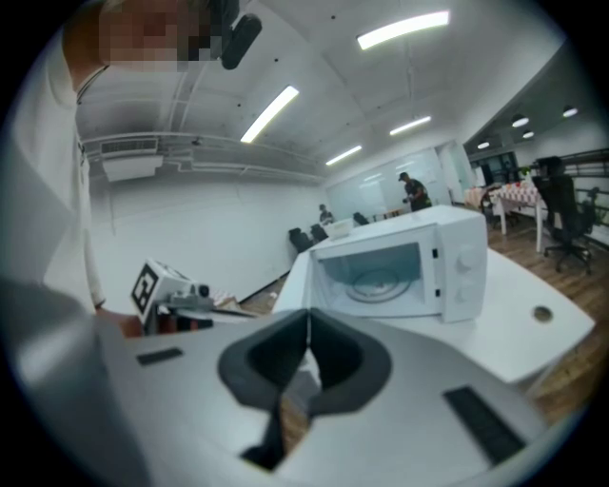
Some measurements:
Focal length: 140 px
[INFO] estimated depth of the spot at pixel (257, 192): 3.7 m
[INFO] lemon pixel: no lemon in view
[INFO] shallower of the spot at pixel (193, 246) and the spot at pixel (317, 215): the spot at pixel (193, 246)
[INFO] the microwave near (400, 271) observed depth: 0.5 m
